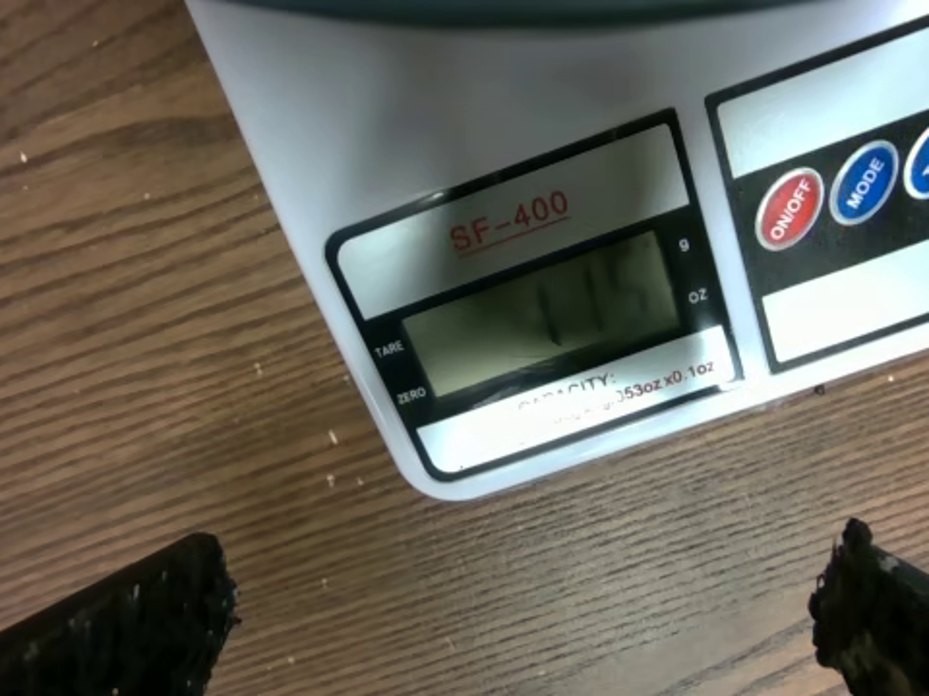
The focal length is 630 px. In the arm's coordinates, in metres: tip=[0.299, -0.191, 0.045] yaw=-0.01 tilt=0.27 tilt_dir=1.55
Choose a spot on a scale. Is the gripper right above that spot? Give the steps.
Scale: pixel (641, 223)
Going straight down, the gripper lands at: (534, 474)
Gap right in the picture ≈ 0.019 m
Gap up in the picture ≈ 0.052 m
Picture right, in the arm's axes = (cos(yaw), sin(yaw)) = (cos(-0.01), sin(-0.01)) = (1.000, -0.010)
Picture up, in the arm's axes = (-sin(yaw), cos(yaw)) = (0.010, 1.000)
Move = gap right × picture right + gap up × picture up = 0.019 × (1.000, -0.010) + 0.052 × (0.010, 1.000) = (0.020, 0.052) m
Target = tip + move = (0.299, -0.191) + (0.020, 0.052) = (0.319, -0.139) m
Distance to move = √(0.020² + 0.052²) = 0.056 m
Lined up (within 0.02 m)? 0.056 ≥ 0.02, so no
